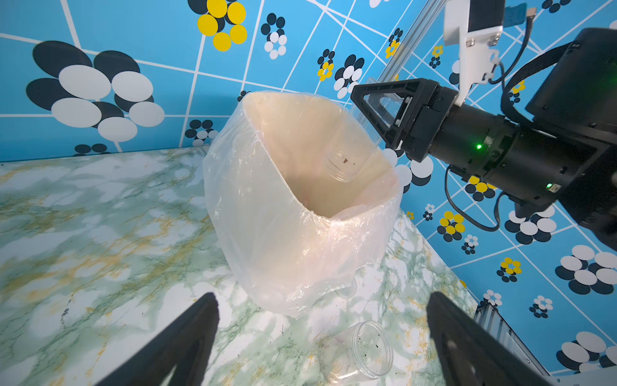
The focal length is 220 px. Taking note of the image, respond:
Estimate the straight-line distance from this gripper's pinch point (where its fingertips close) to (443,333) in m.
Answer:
0.049

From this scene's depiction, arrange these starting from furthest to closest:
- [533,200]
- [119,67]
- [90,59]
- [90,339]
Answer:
[119,67]
[90,59]
[90,339]
[533,200]

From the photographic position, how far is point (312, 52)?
0.548 metres

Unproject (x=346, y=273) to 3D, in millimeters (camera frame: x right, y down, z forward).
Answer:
(32, 101, 254)

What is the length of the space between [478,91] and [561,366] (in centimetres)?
76.5

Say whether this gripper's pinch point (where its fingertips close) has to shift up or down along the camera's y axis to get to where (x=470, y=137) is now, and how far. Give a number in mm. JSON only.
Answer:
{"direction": "up", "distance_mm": 88}

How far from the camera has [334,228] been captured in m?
0.214

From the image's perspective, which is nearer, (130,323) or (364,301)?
(130,323)

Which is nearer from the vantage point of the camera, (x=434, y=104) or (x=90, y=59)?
(x=434, y=104)

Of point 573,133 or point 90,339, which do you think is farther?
point 90,339

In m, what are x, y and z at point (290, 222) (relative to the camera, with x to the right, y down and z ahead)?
(-0.027, 0.037, 0.210)

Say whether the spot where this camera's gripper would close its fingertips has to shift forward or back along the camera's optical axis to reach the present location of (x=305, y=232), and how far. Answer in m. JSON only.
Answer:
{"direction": "forward", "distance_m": 0.112}

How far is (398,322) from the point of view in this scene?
0.498 metres

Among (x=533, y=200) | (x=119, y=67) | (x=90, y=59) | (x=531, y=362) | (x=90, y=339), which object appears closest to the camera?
(x=533, y=200)

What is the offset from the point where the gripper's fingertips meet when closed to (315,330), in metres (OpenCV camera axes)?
(-0.007, 0.209, 0.307)

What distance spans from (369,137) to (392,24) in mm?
449

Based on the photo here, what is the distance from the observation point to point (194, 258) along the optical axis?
37.8cm

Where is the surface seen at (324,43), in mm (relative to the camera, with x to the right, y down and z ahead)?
(13, -327, 546)

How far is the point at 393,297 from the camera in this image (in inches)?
20.98

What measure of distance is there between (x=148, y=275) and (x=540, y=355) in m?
1.022

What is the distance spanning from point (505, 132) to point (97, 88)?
0.569m

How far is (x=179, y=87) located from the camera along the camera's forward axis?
0.429 meters

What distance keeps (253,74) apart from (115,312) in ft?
1.535

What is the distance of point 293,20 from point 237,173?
38.4 cm

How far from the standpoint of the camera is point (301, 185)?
1.542ft

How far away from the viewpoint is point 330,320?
426 mm

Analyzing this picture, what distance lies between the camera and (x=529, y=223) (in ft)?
1.971
